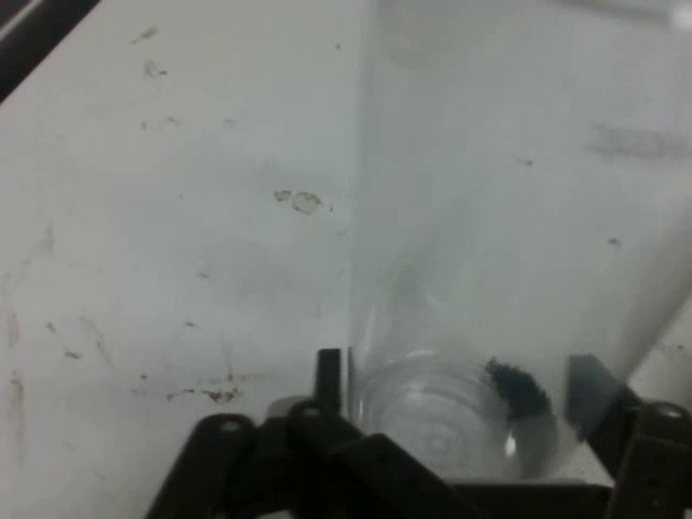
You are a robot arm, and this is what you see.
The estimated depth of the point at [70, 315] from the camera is 0.233 m.
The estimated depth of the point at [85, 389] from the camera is 0.213 m.
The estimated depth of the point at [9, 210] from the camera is 0.267 m.
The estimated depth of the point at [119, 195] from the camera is 0.276 m.
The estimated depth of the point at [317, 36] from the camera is 0.370 m.
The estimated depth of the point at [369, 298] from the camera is 0.252 m.
